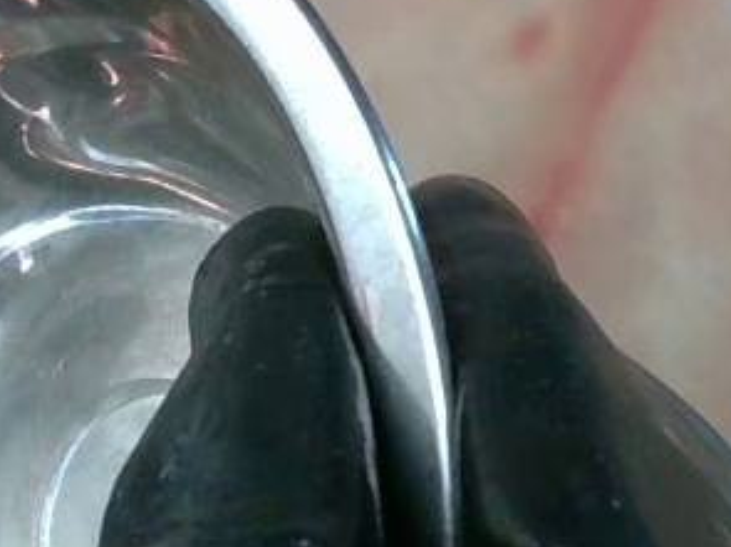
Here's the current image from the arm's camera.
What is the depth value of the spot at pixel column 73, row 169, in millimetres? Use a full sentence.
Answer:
The camera sees the spot at pixel column 73, row 169 at a depth of 136 millimetres.
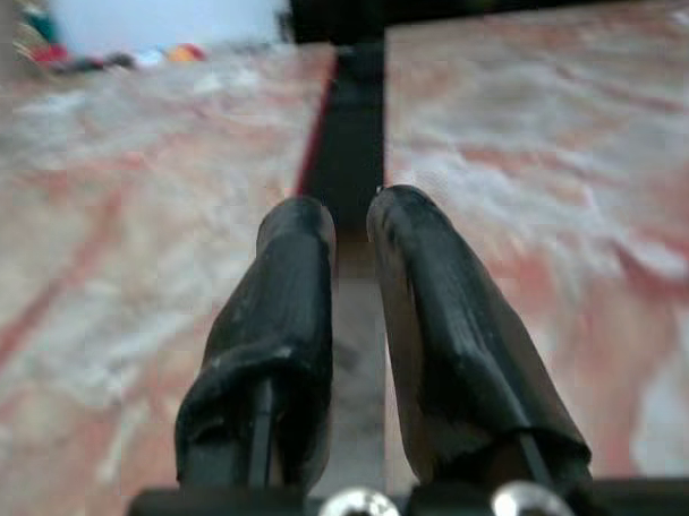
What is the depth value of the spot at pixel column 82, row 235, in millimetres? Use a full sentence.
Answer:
The camera sees the spot at pixel column 82, row 235 at a depth of 344 millimetres.
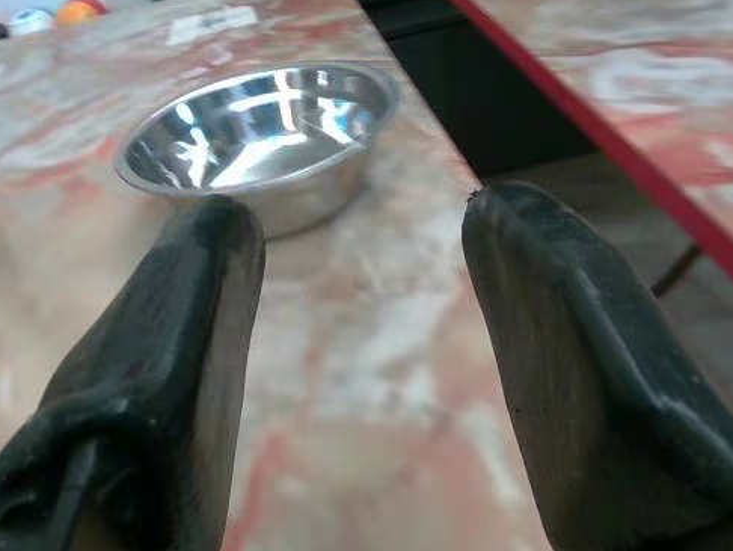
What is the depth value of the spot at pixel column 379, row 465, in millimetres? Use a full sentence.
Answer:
The camera sees the spot at pixel column 379, row 465 at a depth of 199 millimetres.
